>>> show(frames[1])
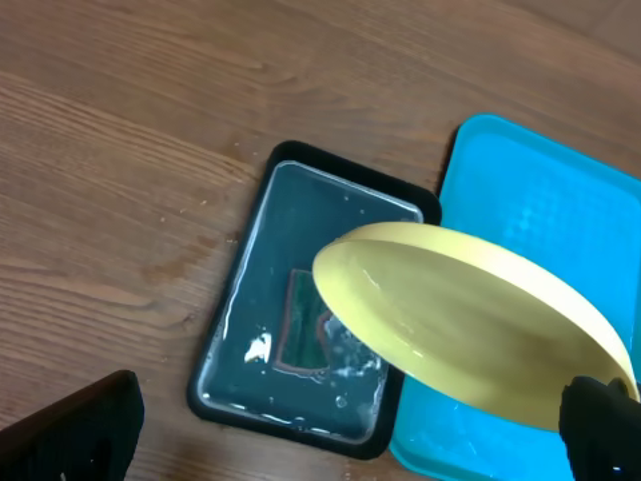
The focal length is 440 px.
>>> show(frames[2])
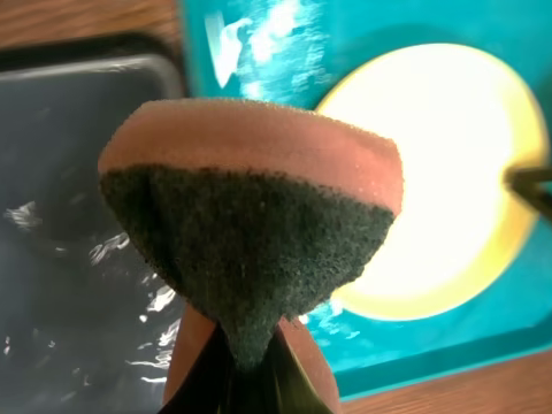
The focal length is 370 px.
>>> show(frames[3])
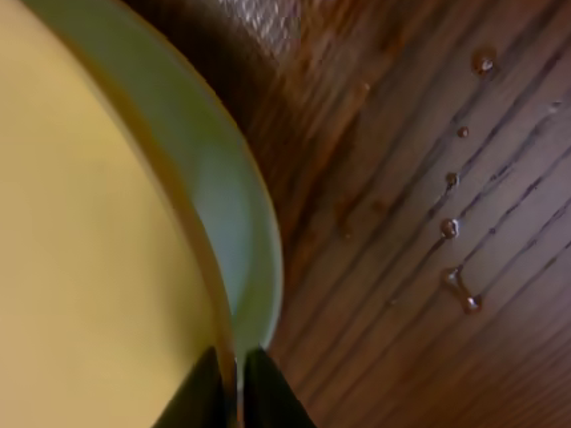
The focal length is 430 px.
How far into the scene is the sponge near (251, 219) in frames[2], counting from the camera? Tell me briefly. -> 2.5 inches from the camera.
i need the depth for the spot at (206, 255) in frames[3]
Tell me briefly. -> The spot at (206, 255) in frames[3] sits about 3.6 inches away.
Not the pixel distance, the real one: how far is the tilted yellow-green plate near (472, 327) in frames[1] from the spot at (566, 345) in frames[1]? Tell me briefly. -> Just about 2.1 inches.
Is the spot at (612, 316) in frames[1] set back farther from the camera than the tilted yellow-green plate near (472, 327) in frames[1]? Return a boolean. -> true
